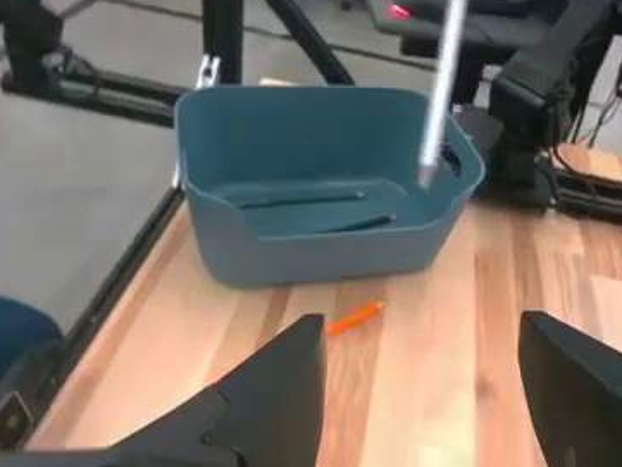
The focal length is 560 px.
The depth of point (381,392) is 46.3 centimetres.
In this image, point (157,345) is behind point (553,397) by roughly 39.4 centimetres.
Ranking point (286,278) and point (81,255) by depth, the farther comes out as point (81,255).
